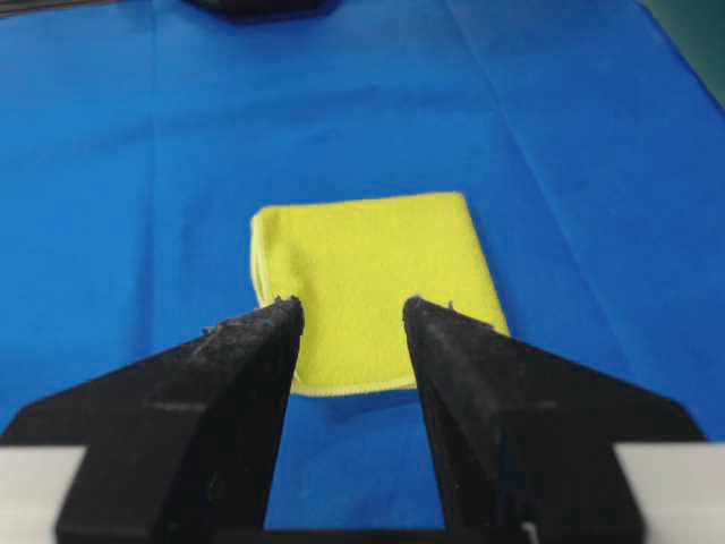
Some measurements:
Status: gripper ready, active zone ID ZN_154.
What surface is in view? A flat surface covered with a blue cloth.
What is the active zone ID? ZN_154
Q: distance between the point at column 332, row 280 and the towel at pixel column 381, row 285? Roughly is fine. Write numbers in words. three centimetres
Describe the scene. A folded yellow cloth lies on a surface covered in blue fabric. Two black gripper fingers reach in from the bottom of the view, on either side of the cloth's near edge. A dark object is partly visible at the top edge, and there is a green area in the top right corner.
